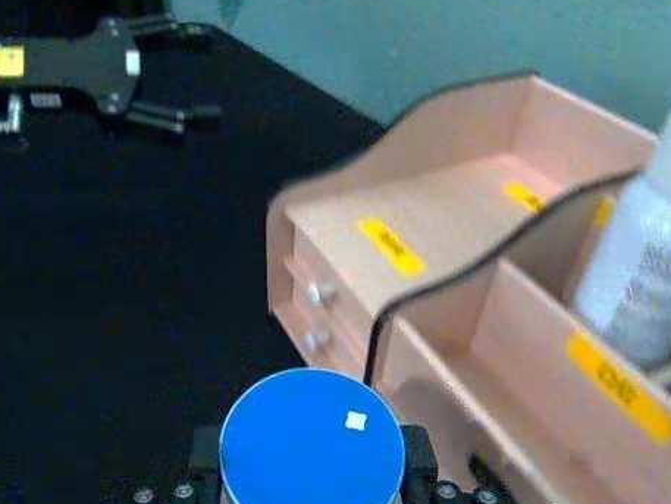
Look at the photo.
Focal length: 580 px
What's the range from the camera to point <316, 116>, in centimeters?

62.8 cm

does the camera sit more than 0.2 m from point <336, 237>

yes

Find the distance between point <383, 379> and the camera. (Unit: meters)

0.284 m

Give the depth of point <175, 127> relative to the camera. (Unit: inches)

13.9 in

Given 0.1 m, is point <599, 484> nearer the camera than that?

no

